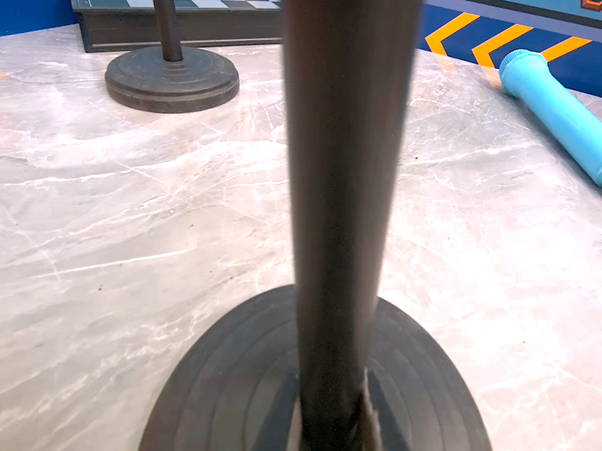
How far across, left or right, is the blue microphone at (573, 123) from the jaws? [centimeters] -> right: 22.1 cm
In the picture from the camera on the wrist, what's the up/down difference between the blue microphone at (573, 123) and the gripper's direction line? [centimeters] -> up: 0.9 cm
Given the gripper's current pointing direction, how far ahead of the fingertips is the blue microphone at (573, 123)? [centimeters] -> 23.4 cm
